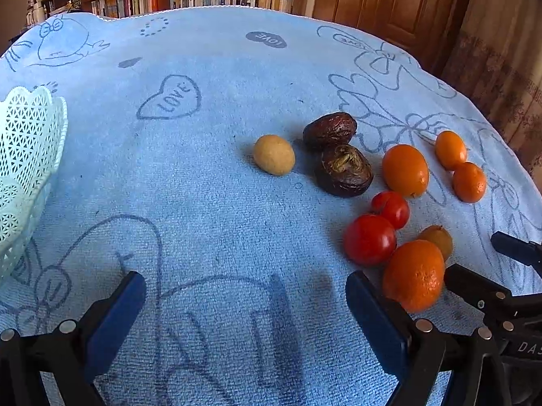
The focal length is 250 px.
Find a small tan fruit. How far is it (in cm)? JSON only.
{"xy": [274, 155], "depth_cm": 14.9}
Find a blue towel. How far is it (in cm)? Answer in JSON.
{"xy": [245, 358], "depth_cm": 9.3}
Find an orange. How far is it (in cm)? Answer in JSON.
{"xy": [413, 274], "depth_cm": 9.5}
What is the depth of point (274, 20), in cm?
38.9
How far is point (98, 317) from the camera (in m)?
0.069
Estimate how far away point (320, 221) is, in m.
0.143
